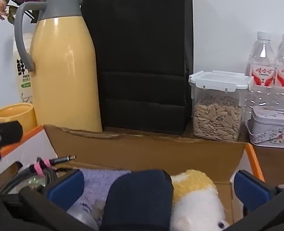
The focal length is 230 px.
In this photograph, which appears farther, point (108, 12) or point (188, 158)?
point (108, 12)

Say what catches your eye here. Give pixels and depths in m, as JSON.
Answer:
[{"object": "cardboard box", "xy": [147, 146], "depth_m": 0.326}]

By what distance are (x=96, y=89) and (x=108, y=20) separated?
0.160 metres

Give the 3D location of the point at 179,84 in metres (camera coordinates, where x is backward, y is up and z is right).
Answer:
(-0.454, 0.062, 0.076)

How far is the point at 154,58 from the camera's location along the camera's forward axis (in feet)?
1.508

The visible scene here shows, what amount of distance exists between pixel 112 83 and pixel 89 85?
9.3cm

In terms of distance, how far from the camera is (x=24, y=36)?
507mm

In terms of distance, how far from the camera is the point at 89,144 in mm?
353

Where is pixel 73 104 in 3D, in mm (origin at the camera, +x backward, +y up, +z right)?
(-417, 20, -128)

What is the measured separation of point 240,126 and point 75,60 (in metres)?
0.346

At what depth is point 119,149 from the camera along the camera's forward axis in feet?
1.118

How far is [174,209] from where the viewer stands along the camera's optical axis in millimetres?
198

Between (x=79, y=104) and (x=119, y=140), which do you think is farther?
(x=79, y=104)

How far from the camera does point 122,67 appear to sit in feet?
1.634

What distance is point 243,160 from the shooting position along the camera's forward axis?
11.12 inches

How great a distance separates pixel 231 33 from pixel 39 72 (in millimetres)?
424

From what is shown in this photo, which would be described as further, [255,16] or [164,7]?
[255,16]

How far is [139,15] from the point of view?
44.7cm
